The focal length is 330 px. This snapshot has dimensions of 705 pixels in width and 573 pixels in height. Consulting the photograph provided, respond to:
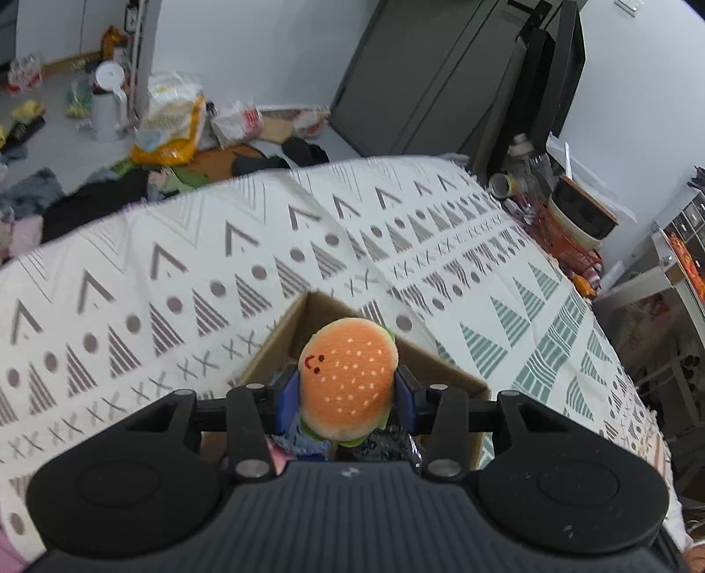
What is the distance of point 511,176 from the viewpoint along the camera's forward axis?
0.706 m

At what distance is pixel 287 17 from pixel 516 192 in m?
1.034

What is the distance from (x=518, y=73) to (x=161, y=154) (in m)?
1.068

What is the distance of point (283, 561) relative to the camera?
3.7cm

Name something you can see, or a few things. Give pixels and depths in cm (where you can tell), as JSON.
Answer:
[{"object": "open cardboard box", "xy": [282, 340]}, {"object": "plush burger", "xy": [348, 379], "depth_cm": 13.0}]

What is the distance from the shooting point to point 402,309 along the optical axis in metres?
0.335

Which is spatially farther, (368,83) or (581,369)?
(368,83)

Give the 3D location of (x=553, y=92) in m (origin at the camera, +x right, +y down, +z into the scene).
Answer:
(0.432, -0.426, 0.496)

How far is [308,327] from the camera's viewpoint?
24.5 centimetres

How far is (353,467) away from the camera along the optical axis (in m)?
0.060

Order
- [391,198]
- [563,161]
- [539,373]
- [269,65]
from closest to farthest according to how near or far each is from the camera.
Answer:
[539,373], [391,198], [563,161], [269,65]

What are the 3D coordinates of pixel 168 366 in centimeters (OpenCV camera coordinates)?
(-14.8, 6.0, 23.6)

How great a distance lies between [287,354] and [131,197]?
723mm

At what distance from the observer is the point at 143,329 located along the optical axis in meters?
0.242

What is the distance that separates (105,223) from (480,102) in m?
1.166

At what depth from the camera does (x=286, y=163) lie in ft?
3.647

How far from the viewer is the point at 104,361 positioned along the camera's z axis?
21.3 centimetres

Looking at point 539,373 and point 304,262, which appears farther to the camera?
point 539,373
